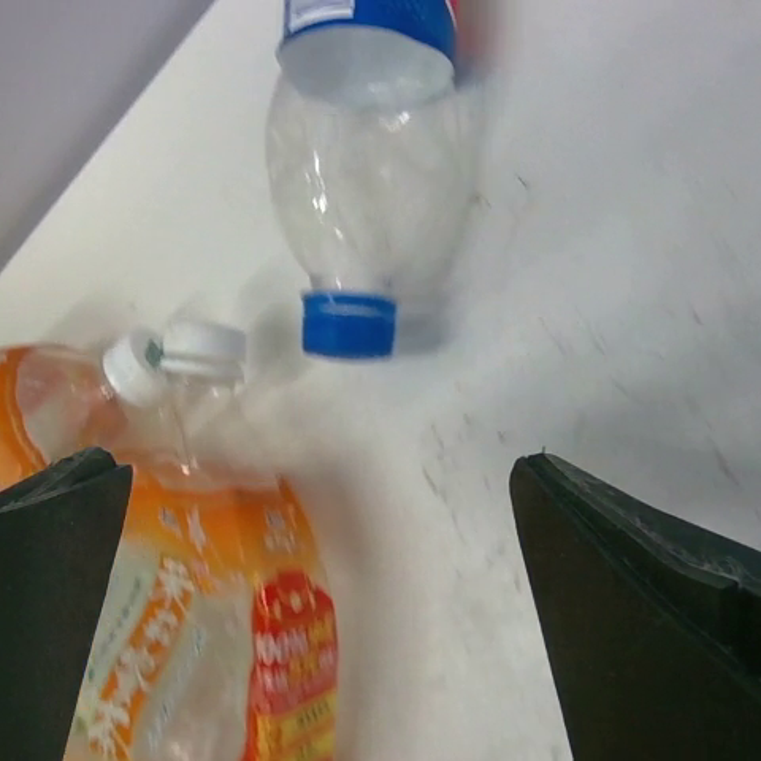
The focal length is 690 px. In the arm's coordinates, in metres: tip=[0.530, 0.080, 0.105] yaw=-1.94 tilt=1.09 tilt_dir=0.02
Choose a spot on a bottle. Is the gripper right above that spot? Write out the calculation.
Bottle: pixel (211, 653)
Where the gripper would land: (491, 457)
Error right in the picture: about -0.075 m
Error up in the picture: about -0.063 m
Picture right, in the arm's axes = (cos(yaw), sin(yaw)) = (cos(-1.94), sin(-1.94)) = (-0.361, -0.933)
Picture up, in the arm's axes = (-sin(yaw), cos(yaw)) = (0.933, -0.361)
Move = error right * picture right + error up * picture up = -0.075 * (-0.361, -0.933) + (-0.063) * (0.933, -0.361) = (-0.032, 0.093) m
Target = tip + move = (0.530, 0.080) + (-0.032, 0.093) = (0.498, 0.173) m
Distance to move = sqrt((-0.032)^2 + 0.093^2) = 0.098 m
Lined up (within 0.02 m)? 0.098 >= 0.02, so no
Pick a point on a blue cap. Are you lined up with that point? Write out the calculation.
Blue cap: pixel (347, 317)
Where the gripper would land: (491, 457)
Error right in the picture: about -0.028 m
Error up in the picture: about 0.043 m
Picture right, in the arm's axes = (cos(yaw), sin(yaw)) = (cos(-1.94), sin(-1.94)) = (-0.361, -0.933)
Picture up, in the arm's axes = (-sin(yaw), cos(yaw)) = (0.933, -0.361)
Move = error right * picture right + error up * picture up = -0.028 * (-0.361, -0.933) + 0.043 * (0.933, -0.361) = (0.050, 0.011) m
Target = tip + move = (0.530, 0.080) + (0.050, 0.011) = (0.580, 0.091) m
Distance to move = sqrt(0.050^2 + 0.011^2) = 0.051 m
Lined up (within 0.02 m)? 0.051 >= 0.02, so no
